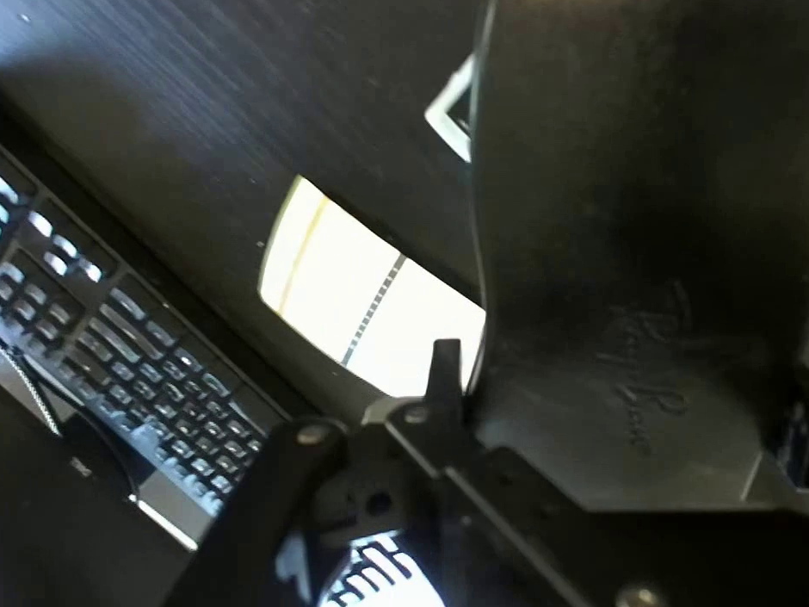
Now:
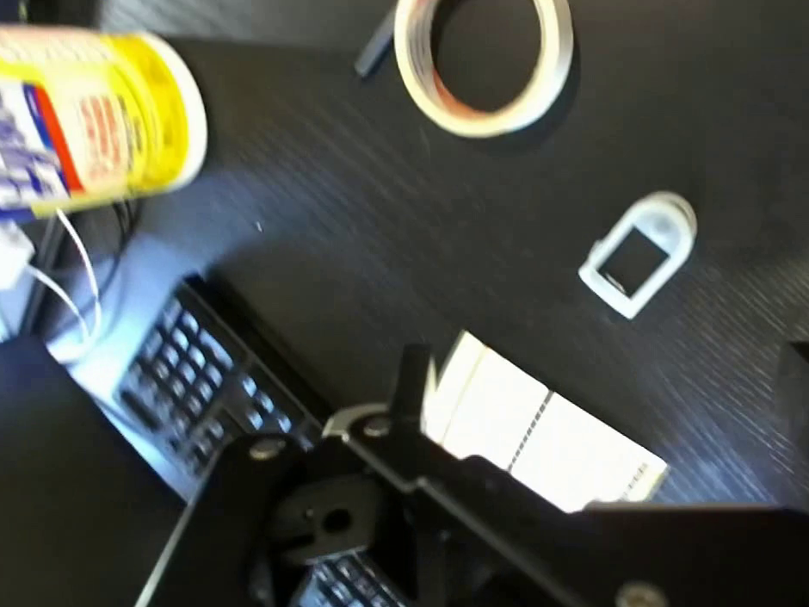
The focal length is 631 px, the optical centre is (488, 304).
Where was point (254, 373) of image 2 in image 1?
[47, 210]
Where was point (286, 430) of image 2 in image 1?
[98, 281]
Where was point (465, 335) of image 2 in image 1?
[301, 181]
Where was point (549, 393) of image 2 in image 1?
[401, 258]
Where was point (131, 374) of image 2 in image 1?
out of view
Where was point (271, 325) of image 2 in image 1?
[69, 151]
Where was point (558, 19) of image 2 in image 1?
out of view
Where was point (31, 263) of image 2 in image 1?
out of view
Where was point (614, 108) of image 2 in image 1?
out of view
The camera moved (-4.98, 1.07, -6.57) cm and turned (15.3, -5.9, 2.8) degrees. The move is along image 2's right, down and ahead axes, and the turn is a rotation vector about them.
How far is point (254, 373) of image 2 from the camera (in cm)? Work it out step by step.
Same point in image 1: (47, 210)
Lens distortion: small
Corrected for the turn = (47, 210) rotated by (-15.3, 5.9, -2.8) degrees = (138, 399)
Shift in x = 138 − 254 = -116 px
Pixels from centre = 138 − 488 = -350 px
Depth = (focal length × move right − pixels from centre × move ahead) ÷ shift = (631 × (-4.98) − (-350) × (-6.57)) ÷ (-116) = (-3142.38 − 2299.5) ÷ (-116) = -5441.88 ÷ (-116) = 46.9 cm
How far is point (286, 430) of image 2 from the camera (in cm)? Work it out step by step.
Same point in image 1: (98, 281)
Lens distortion: small
Corrected for the turn = (98, 281) rotated by (-15.3, 5.9, -2.8) degrees = (177, 466)
Shift in x = 177 − 286 = -109 px
Pixels from centre = 177 − 488 = -311 px
Depth = (focal length × move right − pixels from centre × move ahead) ÷ shift = (631 × (-4.98) − (-311) × (-6.57)) ÷ (-109) = (-3142.38 − 2043.27) ÷ (-109) = -5185.65 ÷ (-109) = 47.6 cm
